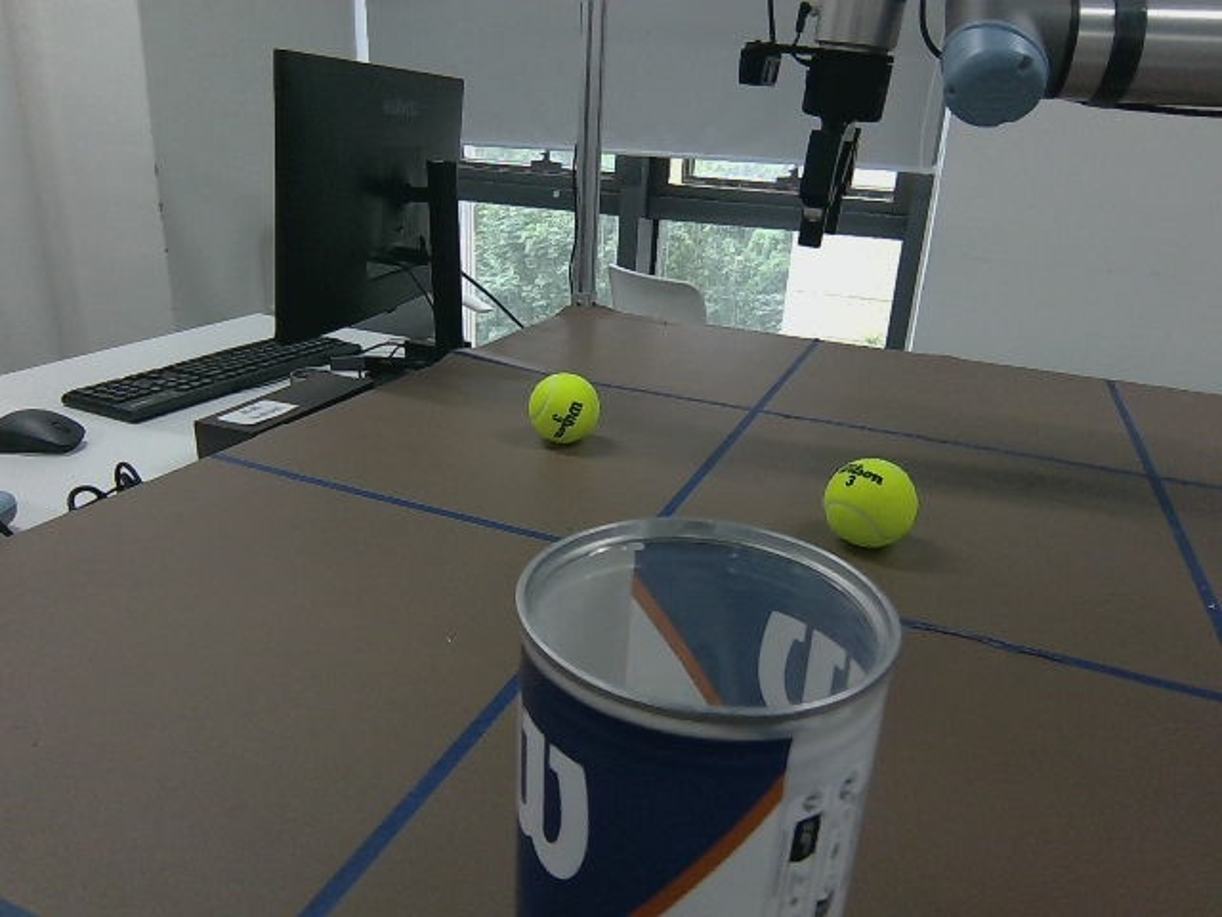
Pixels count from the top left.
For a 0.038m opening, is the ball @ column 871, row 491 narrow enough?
no
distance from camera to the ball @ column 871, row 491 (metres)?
~0.653m
